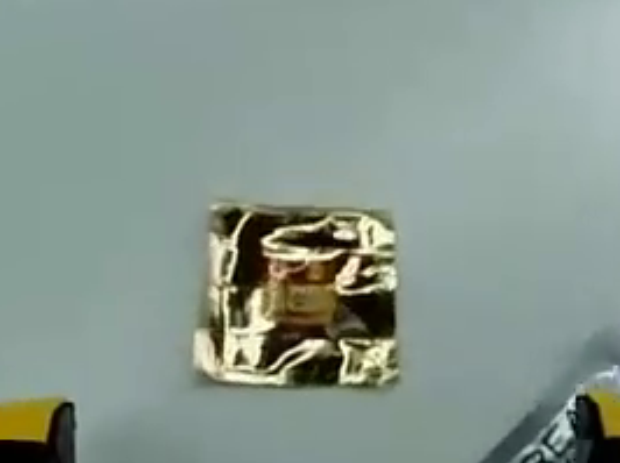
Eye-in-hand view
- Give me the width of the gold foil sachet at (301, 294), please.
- Around 6.1 centimeters across.
